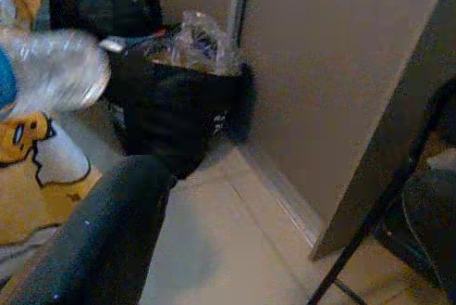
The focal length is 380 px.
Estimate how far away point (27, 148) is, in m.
0.49
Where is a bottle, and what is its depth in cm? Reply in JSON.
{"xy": [18, 71], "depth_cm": 25.8}
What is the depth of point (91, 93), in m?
0.32
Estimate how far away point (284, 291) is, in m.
0.86
